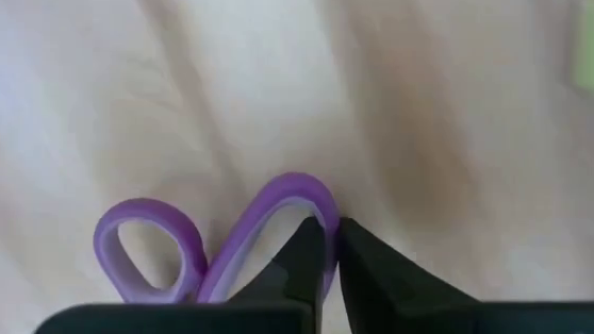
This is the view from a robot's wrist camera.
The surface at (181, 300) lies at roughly 0.113 m from the camera.
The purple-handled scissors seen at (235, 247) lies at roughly 0.102 m from the camera.
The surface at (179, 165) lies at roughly 0.112 m from the camera.
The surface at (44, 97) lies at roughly 0.117 m from the camera.
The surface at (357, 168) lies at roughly 0.099 m from the camera.
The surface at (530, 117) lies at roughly 0.085 m from the camera.
